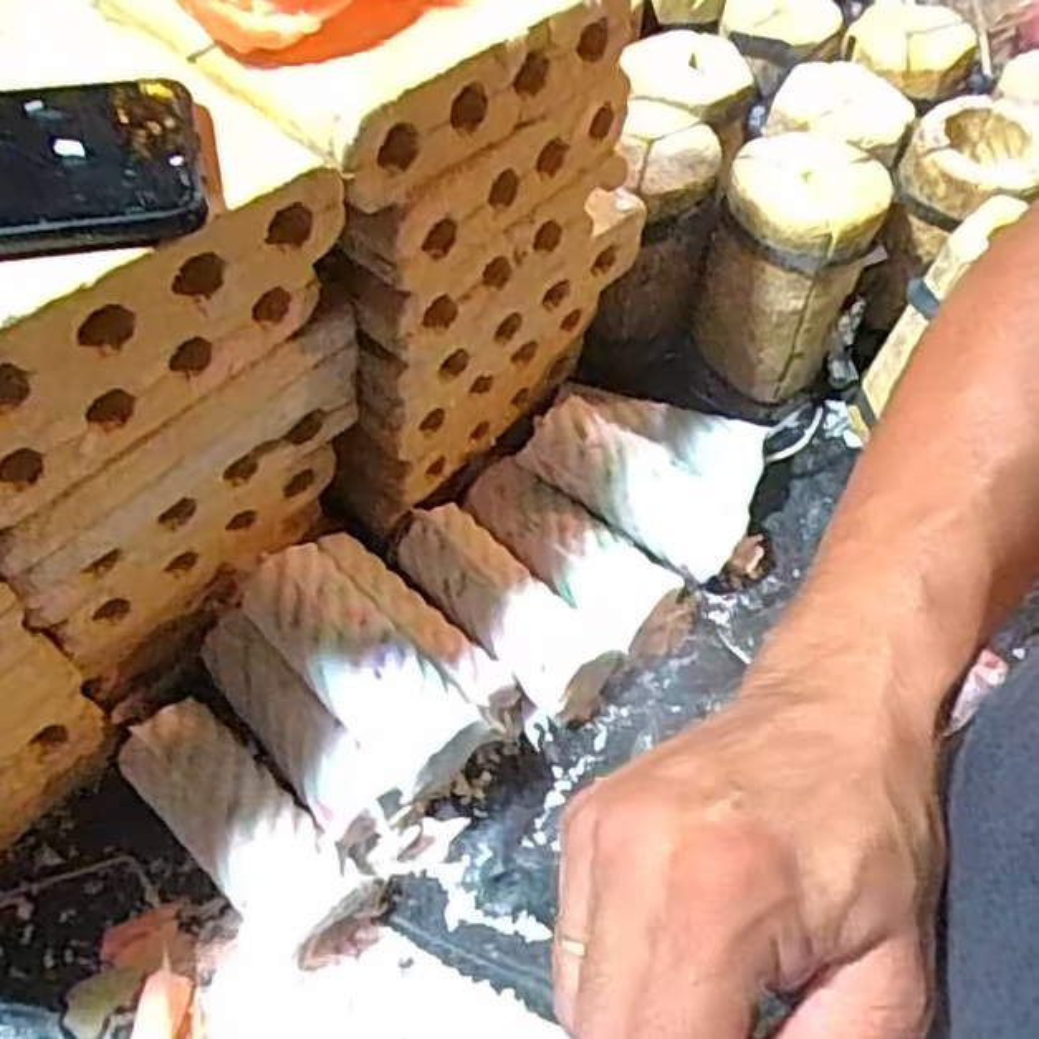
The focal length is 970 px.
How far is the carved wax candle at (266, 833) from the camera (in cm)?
49.0
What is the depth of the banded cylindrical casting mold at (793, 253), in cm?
62.1
